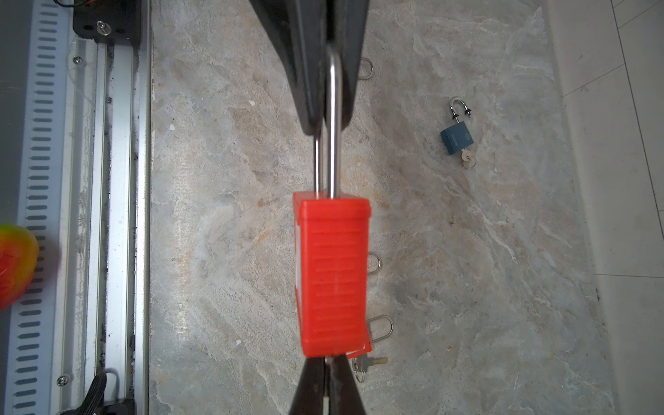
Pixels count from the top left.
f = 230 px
Where do I need to move, side to side and up and down, to be pointing at the steel shackle at (334,154) (centimetres)?
Answer: Shift 0.5 cm to the right and 7.3 cm up.
What's the remaining forward stroke to the steel shackle at (334,154) (centimetres)?
Answer: Roughly 1.0 cm.
